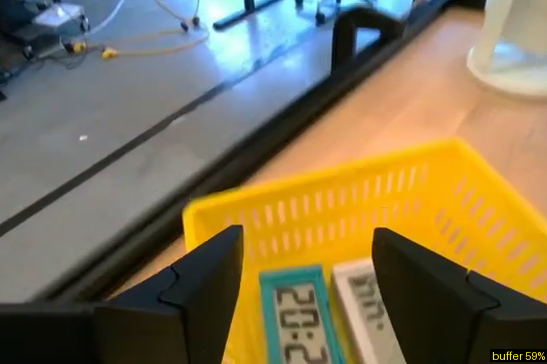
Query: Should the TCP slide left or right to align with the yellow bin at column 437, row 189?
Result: Right.
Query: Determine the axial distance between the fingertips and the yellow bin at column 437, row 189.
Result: About 8.2 cm.
